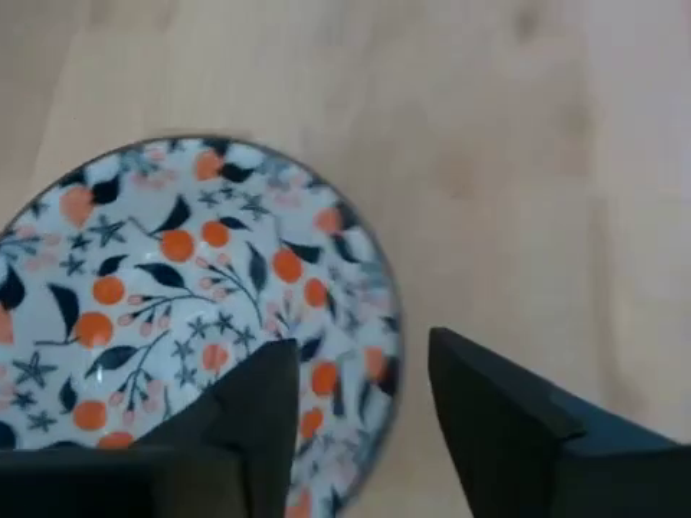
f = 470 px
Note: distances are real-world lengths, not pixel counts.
distance the spot at pixel [576, 223] to the spot at pixel [648, 117]	2 inches
depth at the spot at pixel [431, 217]	7 inches
camera-to-spot at pixel [648, 117] distance	8 inches
Euclidean distance the spot at pixel [553, 180] to the spot at pixel [285, 65]	5 inches
the spot at pixel [553, 180] range from camera	7 inches
camera-to-spot at pixel [298, 138] distance	8 inches
estimated depth of the spot at pixel [285, 65]	8 inches
